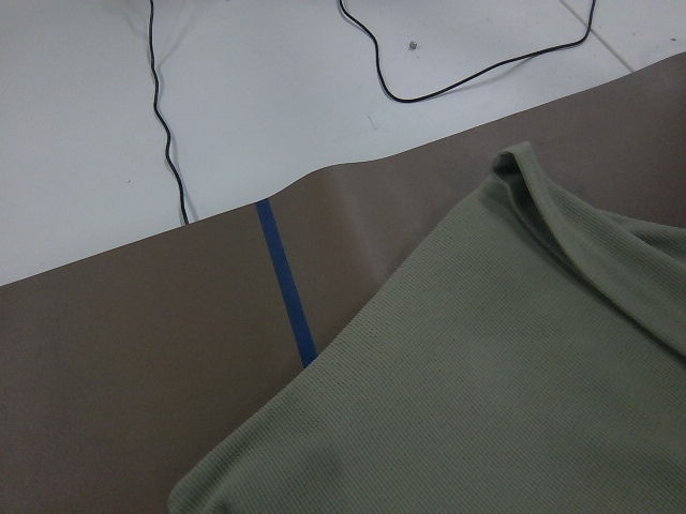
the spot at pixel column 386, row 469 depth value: 26.2 cm
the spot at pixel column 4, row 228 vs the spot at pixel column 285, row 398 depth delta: 22.5 cm
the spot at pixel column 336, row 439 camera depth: 27.1 cm
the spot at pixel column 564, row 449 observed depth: 25.5 cm
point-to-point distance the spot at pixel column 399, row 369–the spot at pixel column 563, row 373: 9.0 cm
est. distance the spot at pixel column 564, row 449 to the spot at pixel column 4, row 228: 54.4 cm
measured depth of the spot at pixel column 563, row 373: 27.5 cm
